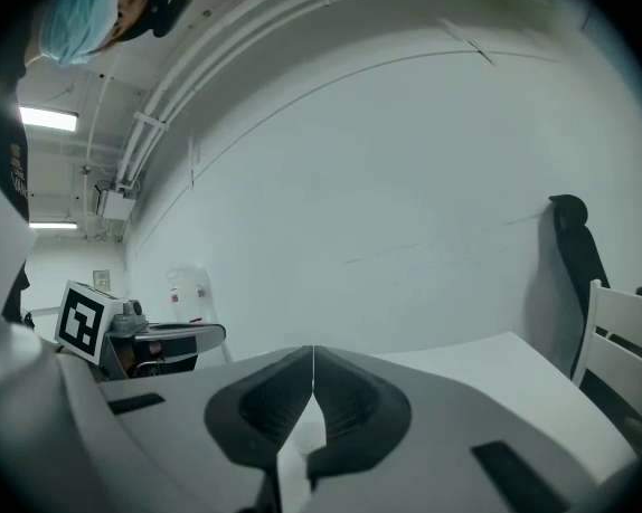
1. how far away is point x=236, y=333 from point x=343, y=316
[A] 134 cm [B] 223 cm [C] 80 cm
C
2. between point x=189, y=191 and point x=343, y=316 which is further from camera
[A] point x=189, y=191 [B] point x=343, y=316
A
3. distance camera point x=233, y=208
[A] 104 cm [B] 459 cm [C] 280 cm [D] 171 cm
A
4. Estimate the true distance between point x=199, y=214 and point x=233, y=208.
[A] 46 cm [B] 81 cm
A
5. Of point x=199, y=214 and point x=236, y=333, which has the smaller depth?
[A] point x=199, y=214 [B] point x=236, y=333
B
